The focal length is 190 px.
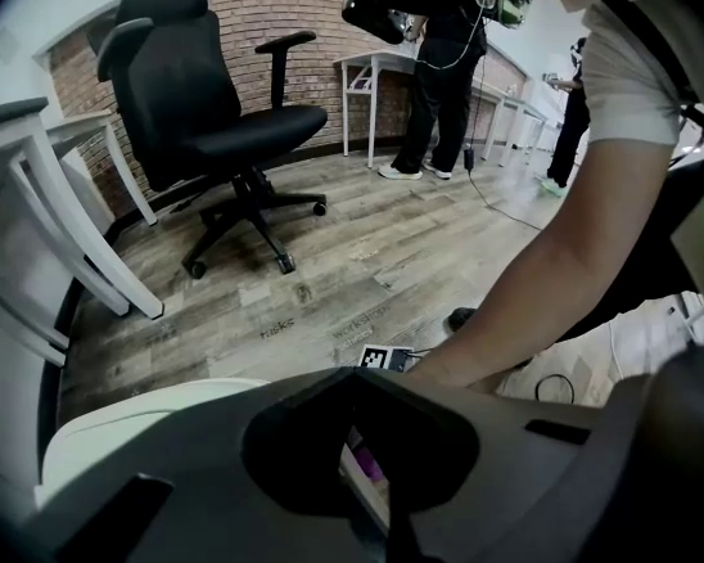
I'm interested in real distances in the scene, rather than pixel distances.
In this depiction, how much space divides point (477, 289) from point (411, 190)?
2.304 feet

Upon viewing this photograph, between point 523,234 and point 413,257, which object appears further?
point 523,234

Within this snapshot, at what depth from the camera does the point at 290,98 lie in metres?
1.03

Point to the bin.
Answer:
(113, 420)

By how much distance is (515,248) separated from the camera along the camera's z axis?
0.75 m

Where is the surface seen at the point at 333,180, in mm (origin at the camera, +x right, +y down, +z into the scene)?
(-115, -620, 1108)

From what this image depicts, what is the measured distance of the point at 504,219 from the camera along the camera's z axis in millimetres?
900

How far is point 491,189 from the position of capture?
3.720 feet

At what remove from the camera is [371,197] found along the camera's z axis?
3.206 ft

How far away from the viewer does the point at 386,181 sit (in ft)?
3.61

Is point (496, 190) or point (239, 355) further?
point (496, 190)

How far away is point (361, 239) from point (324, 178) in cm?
64.9

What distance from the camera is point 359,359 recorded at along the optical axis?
48.4 centimetres

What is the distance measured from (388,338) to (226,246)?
75.7 cm

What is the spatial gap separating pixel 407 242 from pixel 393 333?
1.303 ft

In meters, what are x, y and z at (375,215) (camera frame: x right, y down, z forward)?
(0.111, -0.308, 0.871)

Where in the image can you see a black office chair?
(216, 94)

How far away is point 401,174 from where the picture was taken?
1136 mm

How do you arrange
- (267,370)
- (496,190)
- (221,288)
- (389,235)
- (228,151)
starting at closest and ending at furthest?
(228,151) < (267,370) < (221,288) < (389,235) < (496,190)
